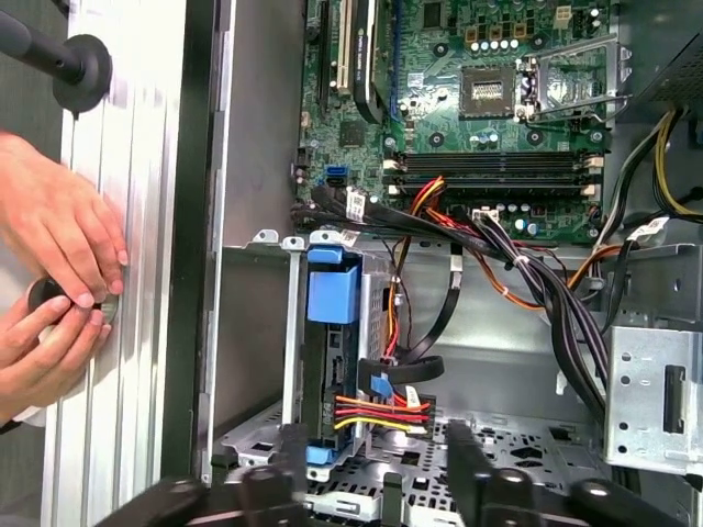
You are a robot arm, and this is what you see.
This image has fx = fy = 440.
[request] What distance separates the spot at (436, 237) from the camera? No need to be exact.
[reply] Its depth is about 29 cm.
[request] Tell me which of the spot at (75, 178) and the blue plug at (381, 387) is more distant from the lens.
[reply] The spot at (75, 178), I'd say.
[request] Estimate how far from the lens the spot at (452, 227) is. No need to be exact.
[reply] Estimated at 30 cm.
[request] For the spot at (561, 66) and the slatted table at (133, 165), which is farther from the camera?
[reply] The slatted table at (133, 165).
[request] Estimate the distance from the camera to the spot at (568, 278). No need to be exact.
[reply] It's roughly 33 cm from the lens.
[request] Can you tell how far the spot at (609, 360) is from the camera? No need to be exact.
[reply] 19 cm.
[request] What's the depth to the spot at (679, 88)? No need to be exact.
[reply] Roughly 27 cm.
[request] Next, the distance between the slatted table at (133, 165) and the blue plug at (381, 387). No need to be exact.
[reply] Somewhere around 39 cm.
